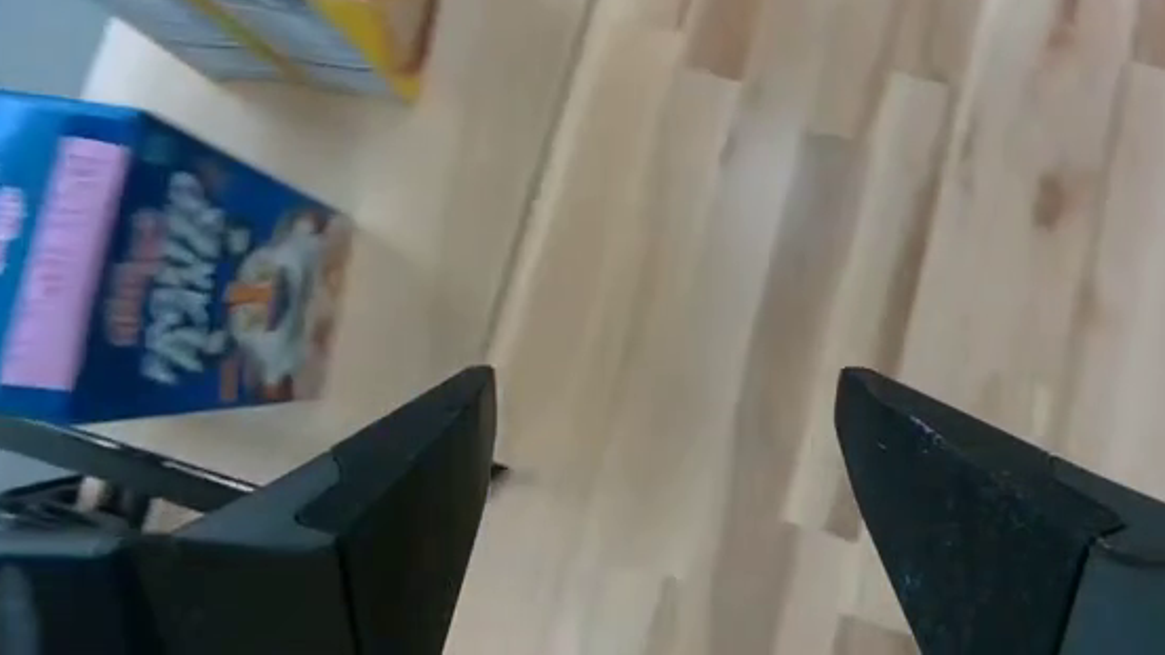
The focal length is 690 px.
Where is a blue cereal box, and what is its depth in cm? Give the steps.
Pixel: (142, 264)
Opposite edges: (114, 418), (158, 120)
Apparent size = √((158 - 114)² + (418 - 120)²) = 301 px
Physical size ≈ 6.8 cm
Distance from the camera = focal length · physical size / apparent size = 690 · 6.8 / 301 = 15.6 cm
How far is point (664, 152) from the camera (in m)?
0.42
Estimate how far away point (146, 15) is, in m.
0.23
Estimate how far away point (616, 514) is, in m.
0.39
